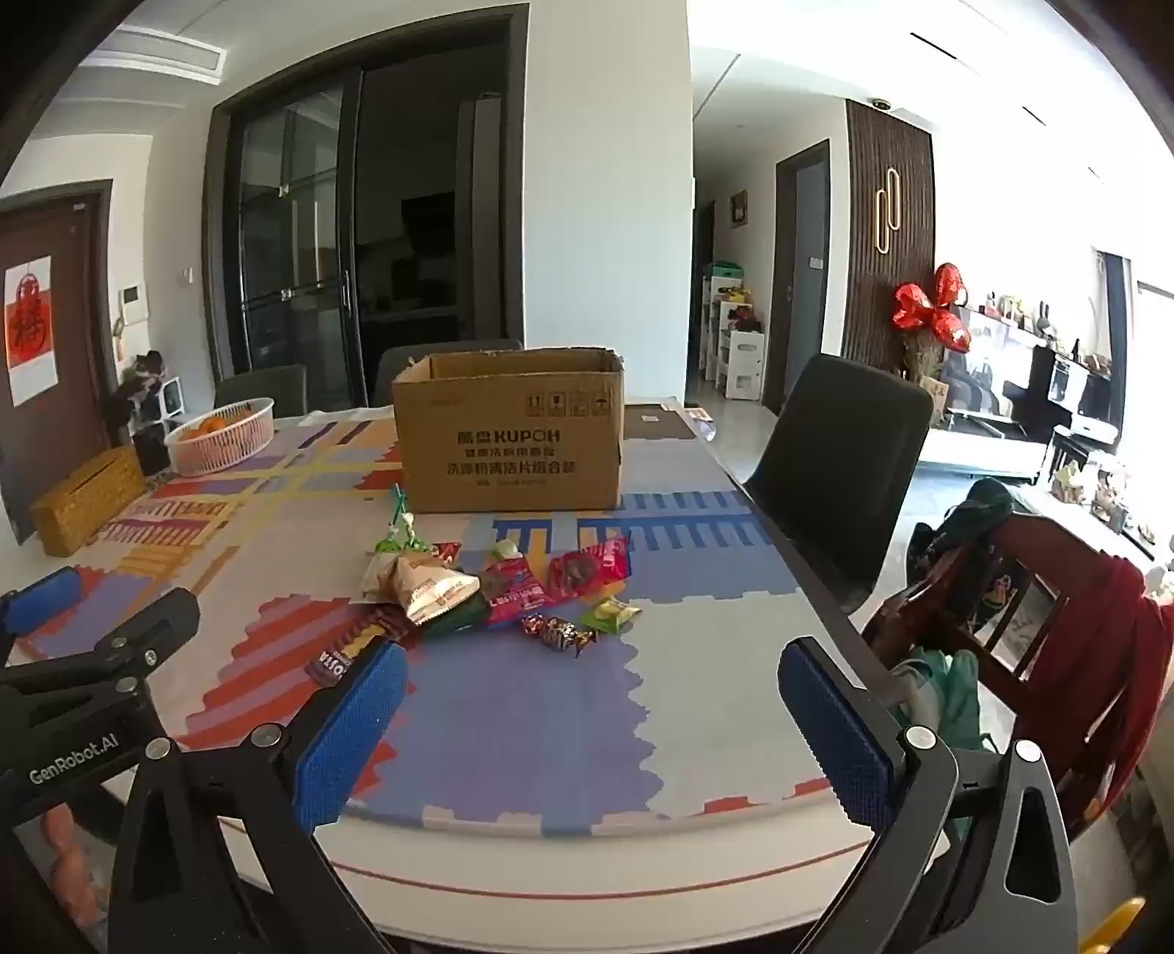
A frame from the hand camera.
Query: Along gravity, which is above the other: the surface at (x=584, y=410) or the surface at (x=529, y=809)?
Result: the surface at (x=584, y=410)
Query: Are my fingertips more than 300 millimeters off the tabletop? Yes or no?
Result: no
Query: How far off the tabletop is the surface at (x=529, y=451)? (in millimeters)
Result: 72 millimeters
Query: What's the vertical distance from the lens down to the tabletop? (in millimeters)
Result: 239 millimeters
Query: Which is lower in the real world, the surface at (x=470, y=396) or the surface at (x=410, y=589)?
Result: the surface at (x=410, y=589)
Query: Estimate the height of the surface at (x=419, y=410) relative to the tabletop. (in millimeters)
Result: 121 millimeters
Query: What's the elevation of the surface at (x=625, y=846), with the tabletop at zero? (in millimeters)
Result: 0 millimeters
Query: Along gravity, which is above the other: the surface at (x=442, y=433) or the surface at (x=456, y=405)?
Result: the surface at (x=456, y=405)
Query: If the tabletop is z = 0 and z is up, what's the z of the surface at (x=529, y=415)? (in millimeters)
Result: 111 millimeters
